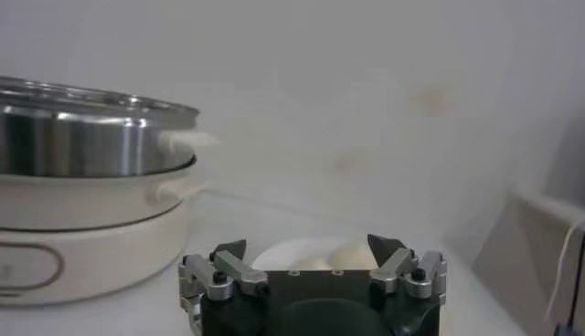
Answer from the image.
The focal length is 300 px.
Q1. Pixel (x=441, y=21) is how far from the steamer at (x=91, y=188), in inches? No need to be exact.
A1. Looks like 27in.

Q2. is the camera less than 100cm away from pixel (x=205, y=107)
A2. yes

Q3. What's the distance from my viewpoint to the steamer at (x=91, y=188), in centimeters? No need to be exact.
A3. I'd estimate 31cm.

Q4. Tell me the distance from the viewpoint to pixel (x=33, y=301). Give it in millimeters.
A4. I'd say 311mm.

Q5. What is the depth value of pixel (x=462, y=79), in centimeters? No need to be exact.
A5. Roughly 64cm.

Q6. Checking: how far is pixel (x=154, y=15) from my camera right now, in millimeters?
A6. It's about 699mm away.

